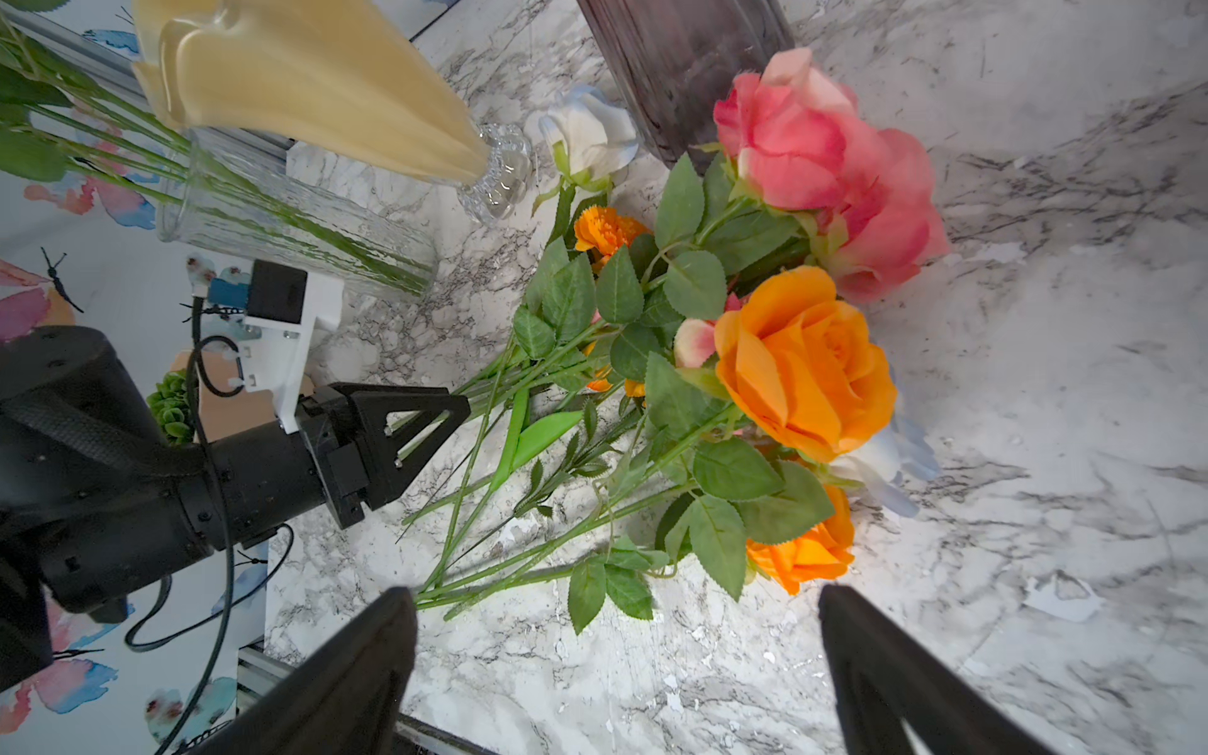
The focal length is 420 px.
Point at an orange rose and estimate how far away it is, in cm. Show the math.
Pixel: (803, 370)
Endpoints: (750, 298), (865, 441)
Apparent span = √((865 - 750)² + (441 - 298)²) = 184 px
Physical span ≈ 6.9 cm
Depth = focal length × physical span / apparent span = 420 × 6.9 / 184 = 15.8 cm
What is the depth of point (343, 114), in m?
0.26
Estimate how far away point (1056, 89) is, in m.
0.21
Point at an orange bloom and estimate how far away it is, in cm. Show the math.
Pixel: (815, 557)
Endpoints: (770, 576), (850, 519)
Apparent span = √((850 - 770)² + (576 - 519)²) = 98 px
Physical span ≈ 4.8 cm
Depth = focal length × physical span / apparent span = 420 × 4.8 / 98 = 20.6 cm
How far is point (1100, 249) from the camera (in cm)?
19.6
